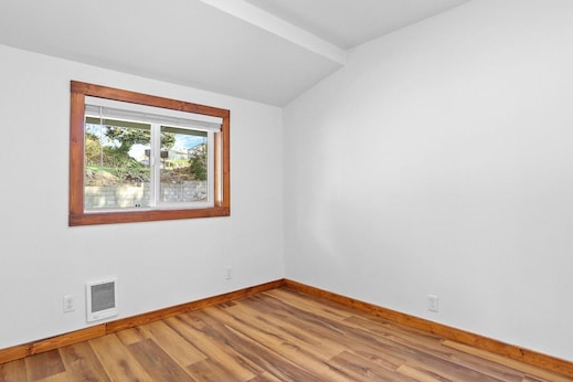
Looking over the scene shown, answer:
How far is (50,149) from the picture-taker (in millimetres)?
2167

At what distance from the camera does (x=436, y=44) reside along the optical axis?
247 centimetres

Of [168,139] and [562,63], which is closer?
[562,63]

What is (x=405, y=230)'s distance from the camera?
261cm

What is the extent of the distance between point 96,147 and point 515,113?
3.10m

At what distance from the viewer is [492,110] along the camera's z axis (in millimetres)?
2183

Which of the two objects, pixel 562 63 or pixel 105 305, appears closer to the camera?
pixel 562 63

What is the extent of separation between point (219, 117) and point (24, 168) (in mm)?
1679

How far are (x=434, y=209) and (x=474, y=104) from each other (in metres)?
0.81

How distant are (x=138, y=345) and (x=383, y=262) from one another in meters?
2.11

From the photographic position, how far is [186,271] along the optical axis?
9.35ft

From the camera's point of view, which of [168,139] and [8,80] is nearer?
[8,80]

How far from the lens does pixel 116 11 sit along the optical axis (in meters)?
1.99

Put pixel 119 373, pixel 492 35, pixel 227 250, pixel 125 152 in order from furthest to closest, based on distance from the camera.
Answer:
1. pixel 227 250
2. pixel 125 152
3. pixel 492 35
4. pixel 119 373

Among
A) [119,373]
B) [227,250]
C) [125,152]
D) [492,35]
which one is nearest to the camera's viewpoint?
[119,373]

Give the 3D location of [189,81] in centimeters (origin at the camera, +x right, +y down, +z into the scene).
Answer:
(-90, -101, 283)

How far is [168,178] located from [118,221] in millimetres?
629

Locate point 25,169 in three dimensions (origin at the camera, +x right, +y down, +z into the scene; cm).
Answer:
(-181, -15, 207)

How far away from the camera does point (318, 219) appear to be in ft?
10.9

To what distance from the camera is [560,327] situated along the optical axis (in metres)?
1.91

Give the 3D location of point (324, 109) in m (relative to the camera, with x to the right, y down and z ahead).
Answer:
(0.39, -0.85, 3.28)

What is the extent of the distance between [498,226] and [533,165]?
0.45m

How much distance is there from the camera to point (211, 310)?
2.88 meters
